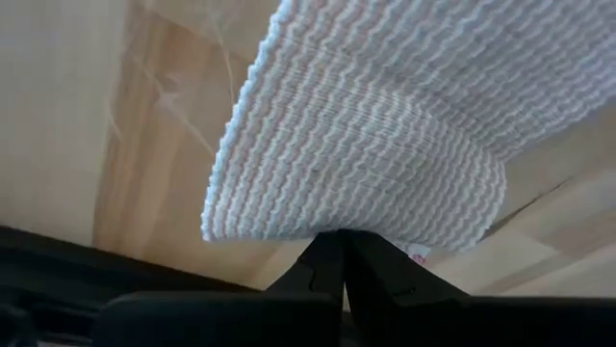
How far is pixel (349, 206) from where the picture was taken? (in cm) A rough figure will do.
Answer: I'd say 9 cm.
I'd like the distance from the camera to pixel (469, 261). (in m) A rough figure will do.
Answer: Close to 0.13 m.
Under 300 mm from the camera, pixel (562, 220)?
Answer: Yes
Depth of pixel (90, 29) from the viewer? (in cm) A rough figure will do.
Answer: Maybe 7 cm.
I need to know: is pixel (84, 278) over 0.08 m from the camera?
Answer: Yes
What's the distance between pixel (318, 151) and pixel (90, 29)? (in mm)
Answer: About 58 mm.
